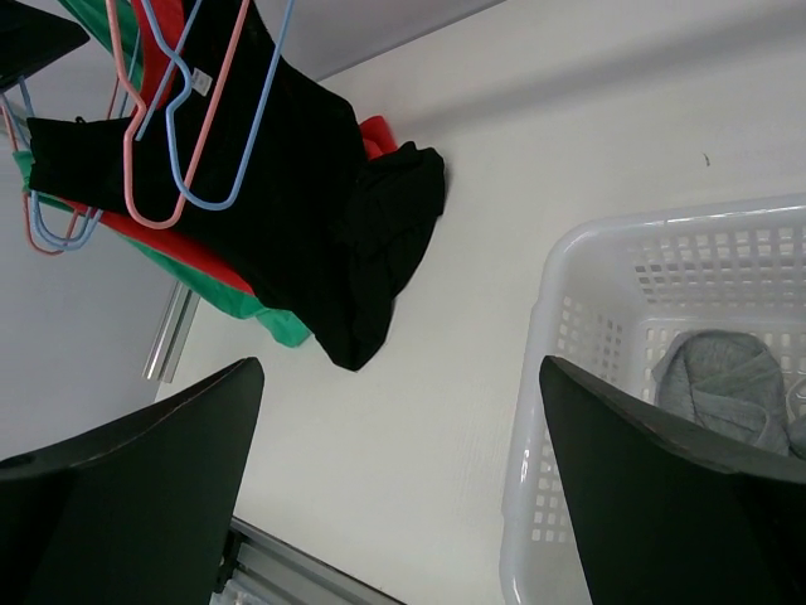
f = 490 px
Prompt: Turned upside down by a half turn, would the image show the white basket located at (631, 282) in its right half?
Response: no

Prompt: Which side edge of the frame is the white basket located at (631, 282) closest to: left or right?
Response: right

